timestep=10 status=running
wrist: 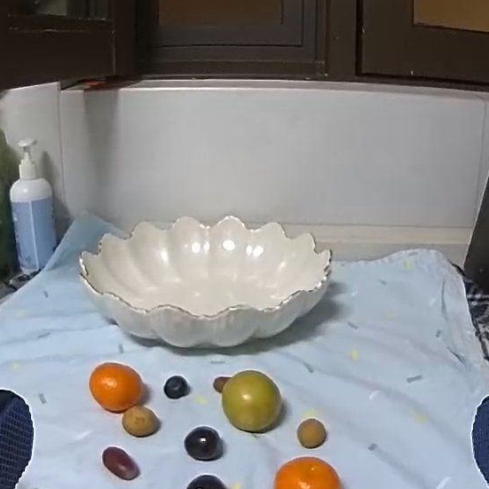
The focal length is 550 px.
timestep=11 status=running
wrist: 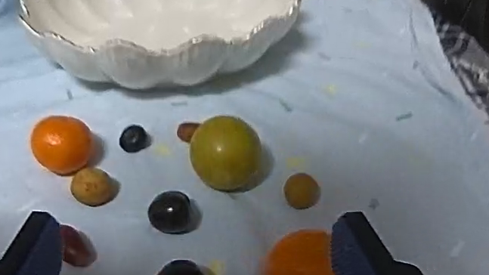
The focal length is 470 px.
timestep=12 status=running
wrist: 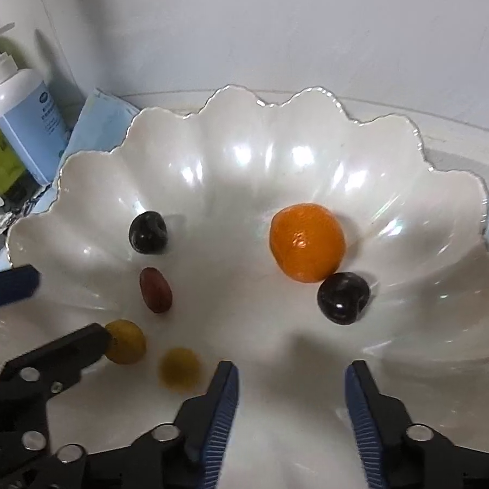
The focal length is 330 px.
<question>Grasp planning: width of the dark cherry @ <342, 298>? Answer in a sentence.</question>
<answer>The dark cherry @ <342, 298> is approximately 0.026m in width.</answer>
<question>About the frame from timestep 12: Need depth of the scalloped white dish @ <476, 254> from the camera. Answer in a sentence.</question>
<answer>The scalloped white dish @ <476, 254> sits 0.148m from the camera.</answer>
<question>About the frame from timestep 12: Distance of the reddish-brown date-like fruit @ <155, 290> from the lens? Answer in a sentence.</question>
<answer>From the lens, the reddish-brown date-like fruit @ <155, 290> is about 0.186m away.</answer>
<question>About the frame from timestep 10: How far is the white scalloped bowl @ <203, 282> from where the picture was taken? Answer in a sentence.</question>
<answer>The white scalloped bowl @ <203, 282> has a depth from the camera of 0.695m.</answer>
